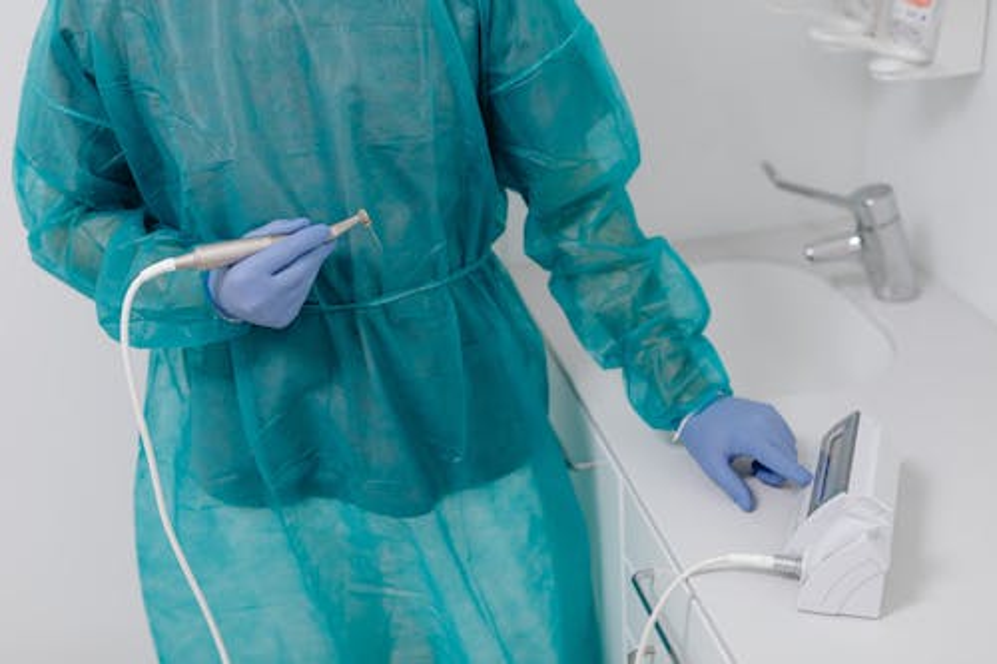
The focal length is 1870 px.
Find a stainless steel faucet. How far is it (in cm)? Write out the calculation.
Location: (866, 236)
Edge pixels: (764, 162), (918, 288)
Size in pixels = √((918 − 764)² + (288 − 162)²) = 199 px
Real size ≈ 22.8 cm
Depth = focal length × real size / size in pixels = 1870 × 22.8 / 199 = 214.3 cm
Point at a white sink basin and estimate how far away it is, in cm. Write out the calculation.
Location: (788, 330)
Edge pixels: (692, 270), (882, 371)
Size in pixels = √((882 − 692)² + (371 − 270)²) = 215 px
Real size ≈ 26.5 cm
Depth = focal length × real size / size in pixels = 1870 × 26.5 / 215 = 230.5 cm
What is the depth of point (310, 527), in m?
1.961
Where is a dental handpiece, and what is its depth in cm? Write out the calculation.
Location: (254, 246)
Edge pixels: (176, 264), (371, 220)
Size in pixels = √((371 − 176)² + (264 − 220)²) = 200 px
Real size ≈ 18.3 cm
Depth = focal length × real size / size in pixels = 1870 × 18.3 / 200 = 171.1 cm
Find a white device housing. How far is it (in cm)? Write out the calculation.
Location: (848, 525)
Edge pixels: (834, 615), (864, 417)
Size in pixels = √((864 − 834)² + (615 − 417)²) = 200 px
Real size ≈ 17.5 cm
Depth = focal length × real size / size in pixels = 1870 × 17.5 / 200 = 163.6 cm
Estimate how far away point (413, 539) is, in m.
1.960
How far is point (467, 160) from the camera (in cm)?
180.8
